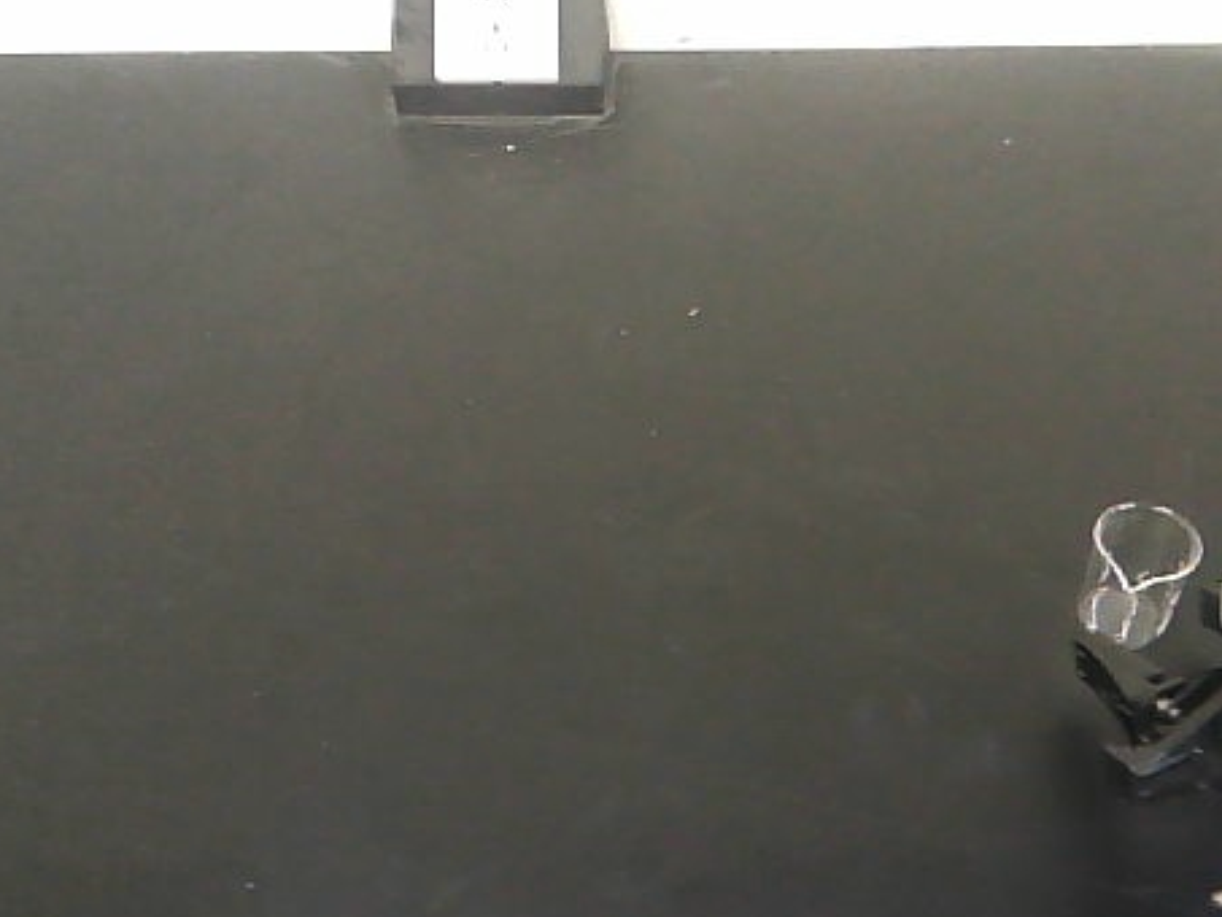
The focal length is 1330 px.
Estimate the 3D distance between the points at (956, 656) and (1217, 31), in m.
0.652
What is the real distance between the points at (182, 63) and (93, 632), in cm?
54.8
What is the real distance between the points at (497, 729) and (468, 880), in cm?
7.6
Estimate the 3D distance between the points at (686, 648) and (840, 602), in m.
0.082
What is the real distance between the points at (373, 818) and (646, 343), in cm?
34.0
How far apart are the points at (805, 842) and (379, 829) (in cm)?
18.6
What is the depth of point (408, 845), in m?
0.574
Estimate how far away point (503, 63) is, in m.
0.927
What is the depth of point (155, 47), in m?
0.994
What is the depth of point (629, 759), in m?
0.603
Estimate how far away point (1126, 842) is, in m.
0.579
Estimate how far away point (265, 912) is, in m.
0.555
